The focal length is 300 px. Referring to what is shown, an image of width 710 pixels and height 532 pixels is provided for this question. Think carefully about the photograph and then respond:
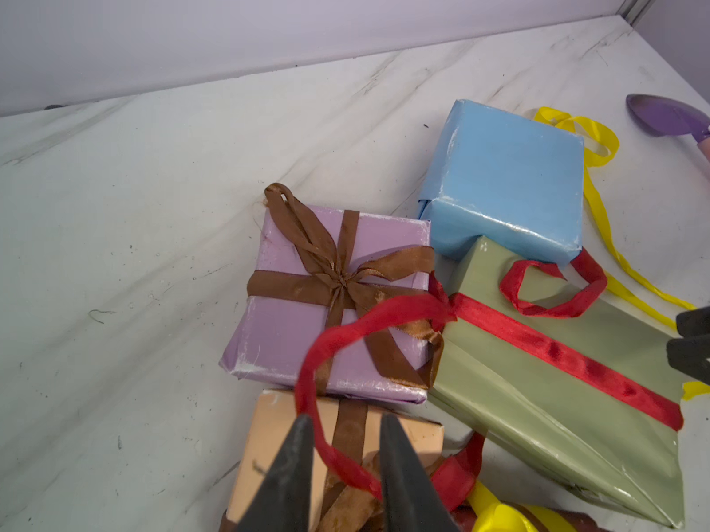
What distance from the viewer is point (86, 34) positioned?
1.159ft

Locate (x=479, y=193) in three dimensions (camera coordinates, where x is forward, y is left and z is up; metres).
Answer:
(0.266, -0.110, 0.061)

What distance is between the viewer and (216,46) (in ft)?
1.339

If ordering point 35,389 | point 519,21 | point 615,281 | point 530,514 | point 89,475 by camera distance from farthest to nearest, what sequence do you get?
1. point 519,21
2. point 615,281
3. point 35,389
4. point 89,475
5. point 530,514

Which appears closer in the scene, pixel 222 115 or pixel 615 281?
pixel 615 281

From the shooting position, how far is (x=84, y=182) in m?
0.336

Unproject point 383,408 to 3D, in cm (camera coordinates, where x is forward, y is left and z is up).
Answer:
(21.6, -2.0, -9.5)

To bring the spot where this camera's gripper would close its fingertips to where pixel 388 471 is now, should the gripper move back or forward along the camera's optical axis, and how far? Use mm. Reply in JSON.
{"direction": "back", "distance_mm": 19}

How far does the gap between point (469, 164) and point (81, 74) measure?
1.637 ft

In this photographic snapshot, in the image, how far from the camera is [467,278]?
250 millimetres

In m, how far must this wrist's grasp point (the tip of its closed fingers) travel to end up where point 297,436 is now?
0.020

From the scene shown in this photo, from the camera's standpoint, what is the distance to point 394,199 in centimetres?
35.2

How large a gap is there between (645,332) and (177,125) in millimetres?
521

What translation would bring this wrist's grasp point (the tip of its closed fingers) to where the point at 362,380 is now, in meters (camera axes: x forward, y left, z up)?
(0.104, -0.006, -0.022)

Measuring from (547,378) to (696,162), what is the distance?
42.2 centimetres

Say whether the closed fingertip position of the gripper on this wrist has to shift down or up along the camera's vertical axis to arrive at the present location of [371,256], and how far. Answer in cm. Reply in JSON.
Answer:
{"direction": "up", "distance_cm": 5.6}

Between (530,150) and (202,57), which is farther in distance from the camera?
(202,57)

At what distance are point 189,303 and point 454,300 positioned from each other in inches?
9.69

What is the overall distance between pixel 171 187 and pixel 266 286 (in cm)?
21.3

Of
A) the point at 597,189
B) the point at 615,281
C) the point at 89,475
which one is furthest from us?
the point at 597,189

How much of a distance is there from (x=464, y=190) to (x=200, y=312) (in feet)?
0.881

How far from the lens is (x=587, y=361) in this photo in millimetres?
225

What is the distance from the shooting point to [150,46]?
38.4 centimetres

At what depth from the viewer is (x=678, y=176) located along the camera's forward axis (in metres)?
0.394

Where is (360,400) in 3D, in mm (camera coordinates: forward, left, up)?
(213, -4, -89)

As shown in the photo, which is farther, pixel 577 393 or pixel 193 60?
pixel 193 60

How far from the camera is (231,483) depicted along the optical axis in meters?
0.239
